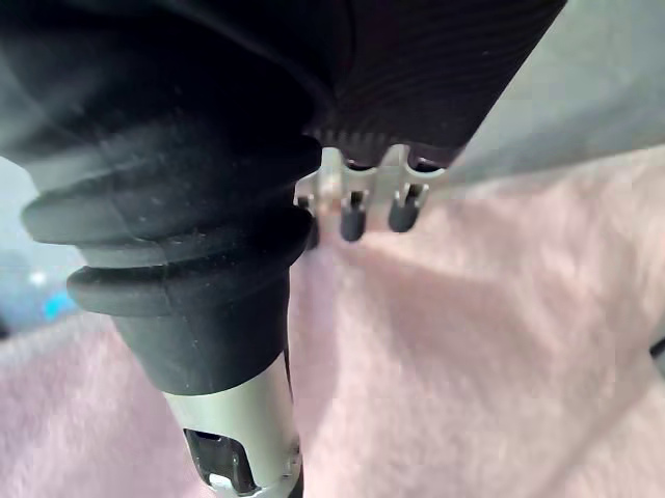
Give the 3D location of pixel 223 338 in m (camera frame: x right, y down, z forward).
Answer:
(-0.019, 0.015, 0.060)

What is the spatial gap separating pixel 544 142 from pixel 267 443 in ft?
0.54

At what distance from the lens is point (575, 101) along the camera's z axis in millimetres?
161

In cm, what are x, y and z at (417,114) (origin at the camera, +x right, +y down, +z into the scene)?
(2.4, -3.7, 7.9)

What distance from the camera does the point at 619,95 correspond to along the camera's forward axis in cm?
16.3

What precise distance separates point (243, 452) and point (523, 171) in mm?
160

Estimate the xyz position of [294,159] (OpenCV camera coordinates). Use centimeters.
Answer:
(-0.6, -2.0, 6.1)

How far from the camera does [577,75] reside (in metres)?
0.16

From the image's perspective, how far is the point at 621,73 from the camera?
0.516 feet

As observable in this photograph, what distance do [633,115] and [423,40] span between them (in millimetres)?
142

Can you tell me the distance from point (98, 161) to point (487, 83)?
0.08 metres

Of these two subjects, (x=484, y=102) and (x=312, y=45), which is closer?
(x=312, y=45)

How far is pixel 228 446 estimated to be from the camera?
72 millimetres

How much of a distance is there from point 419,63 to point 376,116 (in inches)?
0.66

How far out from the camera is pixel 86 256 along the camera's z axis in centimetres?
5.4

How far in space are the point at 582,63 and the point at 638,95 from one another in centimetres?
4.4

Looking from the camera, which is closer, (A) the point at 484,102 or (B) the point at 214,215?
(B) the point at 214,215

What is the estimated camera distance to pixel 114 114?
0.04m

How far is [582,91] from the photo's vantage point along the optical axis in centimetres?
16.1

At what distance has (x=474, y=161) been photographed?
0.14 metres
